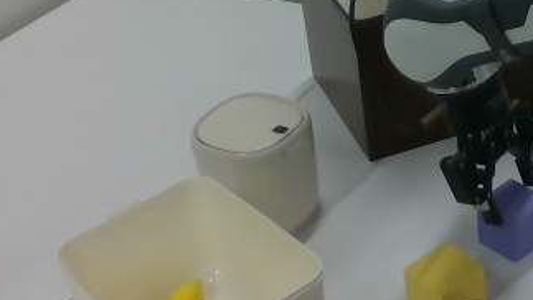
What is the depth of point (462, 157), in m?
1.083
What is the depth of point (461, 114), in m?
1.067
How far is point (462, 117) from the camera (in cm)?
106.8
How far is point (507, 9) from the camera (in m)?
0.822
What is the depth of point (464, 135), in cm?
108.0
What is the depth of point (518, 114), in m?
1.144
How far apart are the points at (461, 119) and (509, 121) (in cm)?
7.7
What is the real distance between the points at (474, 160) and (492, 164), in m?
0.021
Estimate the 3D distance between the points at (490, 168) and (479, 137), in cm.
3.7
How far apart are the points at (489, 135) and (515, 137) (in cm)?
3.8
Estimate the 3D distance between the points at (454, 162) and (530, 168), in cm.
12.7
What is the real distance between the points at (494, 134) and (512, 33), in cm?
29.1
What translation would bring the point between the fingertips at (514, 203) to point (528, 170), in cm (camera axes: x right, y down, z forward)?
1.8, -3.7, 0.9
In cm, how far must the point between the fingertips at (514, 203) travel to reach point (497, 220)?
4.4
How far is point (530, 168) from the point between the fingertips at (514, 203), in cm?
4.4
